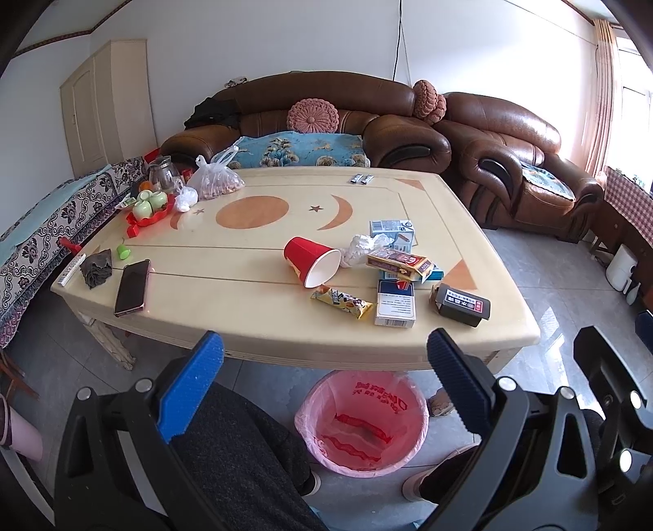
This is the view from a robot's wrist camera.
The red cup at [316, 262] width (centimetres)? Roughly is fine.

10

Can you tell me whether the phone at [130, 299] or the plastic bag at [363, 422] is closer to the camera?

phone

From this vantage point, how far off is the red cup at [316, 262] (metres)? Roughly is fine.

0.41

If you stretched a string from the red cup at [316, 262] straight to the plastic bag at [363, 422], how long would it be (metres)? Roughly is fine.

0.53

